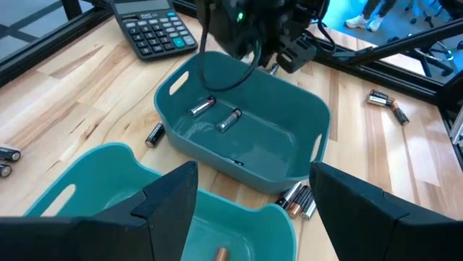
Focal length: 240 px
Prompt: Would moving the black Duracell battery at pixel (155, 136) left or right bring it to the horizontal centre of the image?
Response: right

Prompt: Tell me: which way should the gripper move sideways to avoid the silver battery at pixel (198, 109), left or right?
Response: right

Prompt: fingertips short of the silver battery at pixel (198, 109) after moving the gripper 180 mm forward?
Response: yes

